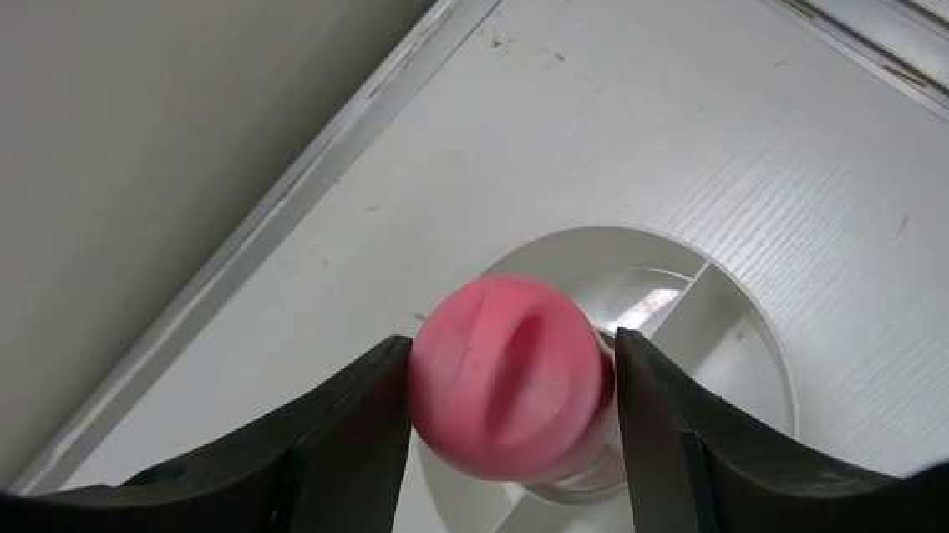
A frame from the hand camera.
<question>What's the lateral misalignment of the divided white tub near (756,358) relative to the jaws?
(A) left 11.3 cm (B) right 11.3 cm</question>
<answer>B</answer>
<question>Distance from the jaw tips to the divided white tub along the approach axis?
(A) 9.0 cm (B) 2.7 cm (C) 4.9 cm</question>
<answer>A</answer>
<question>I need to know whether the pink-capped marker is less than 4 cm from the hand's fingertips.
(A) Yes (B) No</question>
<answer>A</answer>
